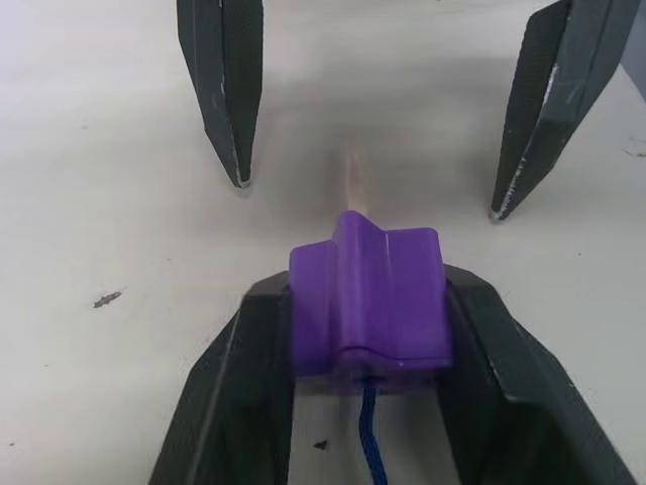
> How far away from the viewer does the spot at (50,328) sit?
103 mm
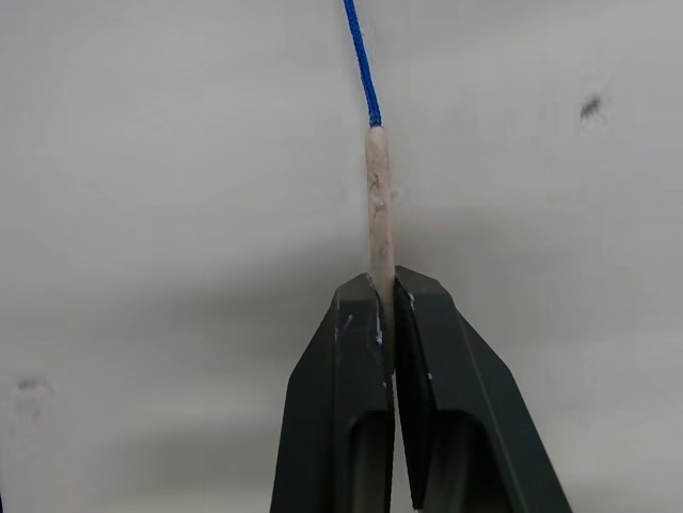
> How far away from the viewer does the spot at (480,351) sit?
69 mm
